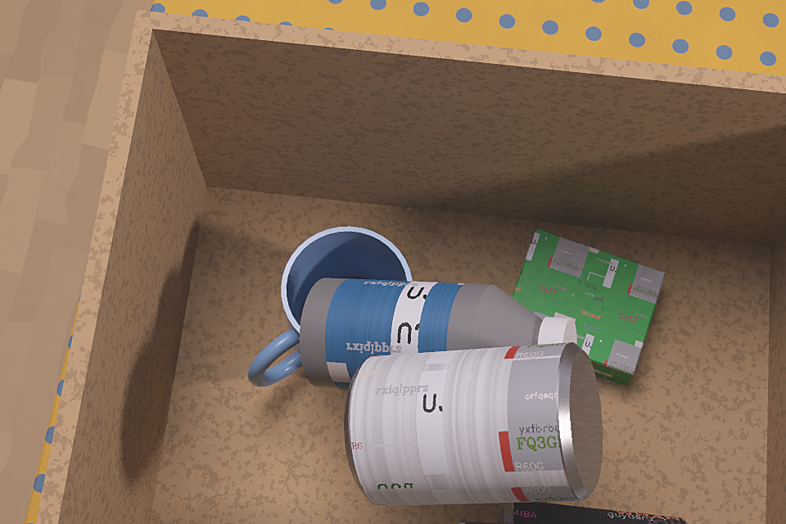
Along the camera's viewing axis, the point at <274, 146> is 79 centimeters out.
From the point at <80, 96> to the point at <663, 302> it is 103 centimeters.
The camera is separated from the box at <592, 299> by 82 centimeters.
